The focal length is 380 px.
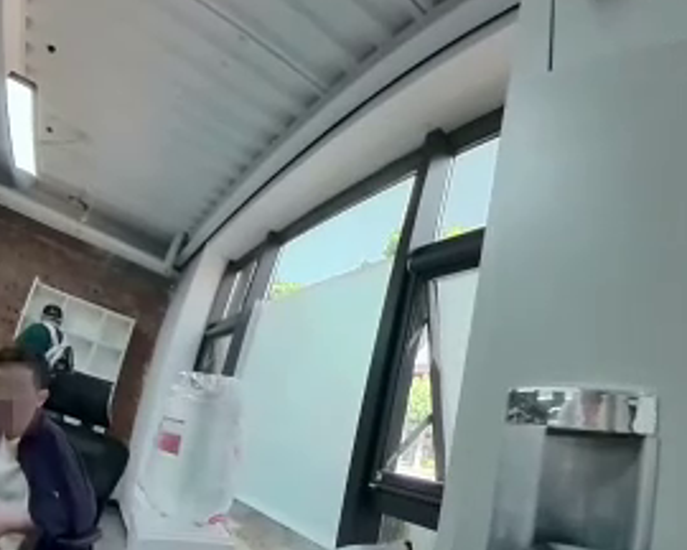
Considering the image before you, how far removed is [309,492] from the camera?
1.512 m

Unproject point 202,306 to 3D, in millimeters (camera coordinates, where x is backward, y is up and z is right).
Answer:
(-3683, -266, -1313)

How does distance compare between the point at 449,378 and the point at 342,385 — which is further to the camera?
the point at 342,385

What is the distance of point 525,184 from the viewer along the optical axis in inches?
6.79

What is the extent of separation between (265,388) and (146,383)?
2686 mm

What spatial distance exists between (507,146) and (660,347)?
0.140 metres

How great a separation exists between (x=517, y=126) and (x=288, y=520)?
1844 millimetres

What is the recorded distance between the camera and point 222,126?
2549mm

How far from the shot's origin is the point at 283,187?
2.469m

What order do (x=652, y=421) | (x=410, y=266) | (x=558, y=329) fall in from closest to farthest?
(x=652, y=421) → (x=558, y=329) → (x=410, y=266)

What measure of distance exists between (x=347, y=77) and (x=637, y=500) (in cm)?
210.2

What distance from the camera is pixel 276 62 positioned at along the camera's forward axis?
1.994 m

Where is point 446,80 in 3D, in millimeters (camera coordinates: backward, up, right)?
(-1466, 788, 367)

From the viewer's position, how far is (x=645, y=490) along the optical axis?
7.8 cm

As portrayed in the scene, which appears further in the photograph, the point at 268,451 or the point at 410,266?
the point at 268,451

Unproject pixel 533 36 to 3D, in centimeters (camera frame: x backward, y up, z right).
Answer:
(-23.8, 17.6, 12.1)

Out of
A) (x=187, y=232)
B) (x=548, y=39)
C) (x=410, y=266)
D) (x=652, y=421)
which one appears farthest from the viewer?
(x=187, y=232)

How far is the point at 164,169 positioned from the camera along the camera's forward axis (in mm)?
3140

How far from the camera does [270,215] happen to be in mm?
2821

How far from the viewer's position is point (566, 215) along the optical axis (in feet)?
0.472

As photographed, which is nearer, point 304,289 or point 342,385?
point 342,385

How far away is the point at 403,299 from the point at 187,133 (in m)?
2.125

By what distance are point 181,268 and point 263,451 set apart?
310.6 centimetres
